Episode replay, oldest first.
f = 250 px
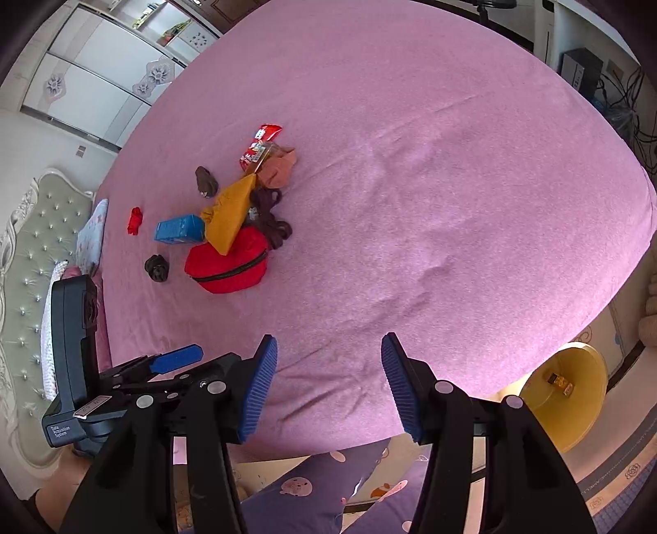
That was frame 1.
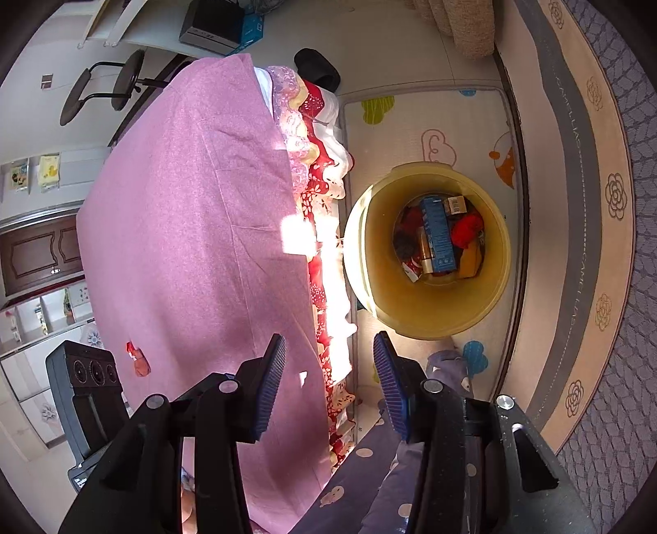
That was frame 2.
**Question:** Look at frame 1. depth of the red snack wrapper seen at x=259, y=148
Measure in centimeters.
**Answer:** 40.8

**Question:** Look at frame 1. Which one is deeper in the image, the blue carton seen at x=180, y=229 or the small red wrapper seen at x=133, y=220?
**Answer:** small red wrapper

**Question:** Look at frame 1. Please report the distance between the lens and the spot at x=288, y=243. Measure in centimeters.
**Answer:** 36.5

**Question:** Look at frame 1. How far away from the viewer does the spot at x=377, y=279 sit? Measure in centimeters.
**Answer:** 29.3

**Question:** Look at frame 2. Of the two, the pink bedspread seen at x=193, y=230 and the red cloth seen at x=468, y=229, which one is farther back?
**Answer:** red cloth

